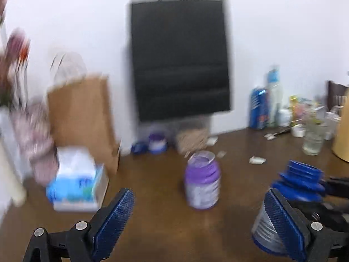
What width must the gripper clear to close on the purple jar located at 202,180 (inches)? 2.5 in.
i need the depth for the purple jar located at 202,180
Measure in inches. 11.2 in.
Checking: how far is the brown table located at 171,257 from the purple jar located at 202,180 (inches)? 5.4 in.
